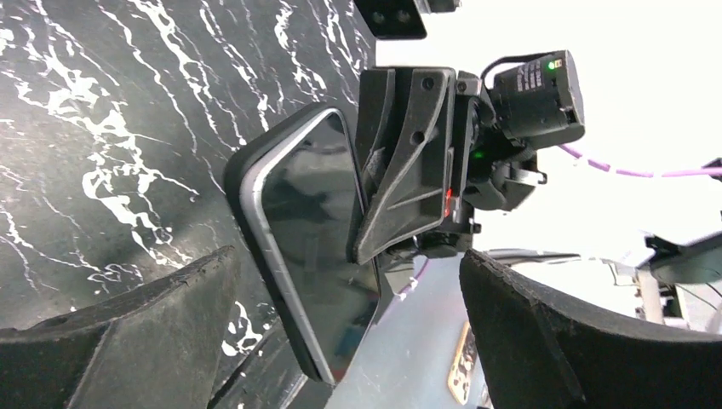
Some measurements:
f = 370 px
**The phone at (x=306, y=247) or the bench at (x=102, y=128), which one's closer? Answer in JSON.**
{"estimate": "phone"}

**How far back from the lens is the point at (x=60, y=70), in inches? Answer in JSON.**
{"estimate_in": 10.8}

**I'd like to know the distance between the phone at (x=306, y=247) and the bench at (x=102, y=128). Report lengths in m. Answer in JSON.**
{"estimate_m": 0.231}

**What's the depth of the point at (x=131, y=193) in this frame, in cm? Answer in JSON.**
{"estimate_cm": 30.1}

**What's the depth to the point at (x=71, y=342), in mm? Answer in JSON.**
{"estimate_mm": 60}

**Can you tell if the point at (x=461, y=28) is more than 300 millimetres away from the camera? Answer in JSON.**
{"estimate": true}

